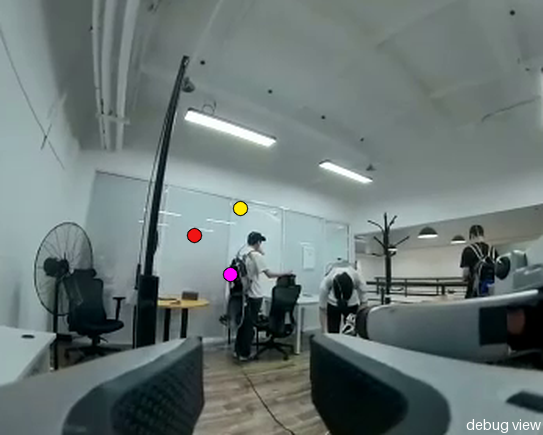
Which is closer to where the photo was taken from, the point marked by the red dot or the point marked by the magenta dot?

point marked by the magenta dot

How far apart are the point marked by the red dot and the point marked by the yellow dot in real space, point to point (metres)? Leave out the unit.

0.97

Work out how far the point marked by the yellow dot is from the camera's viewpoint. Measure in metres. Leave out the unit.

4.19

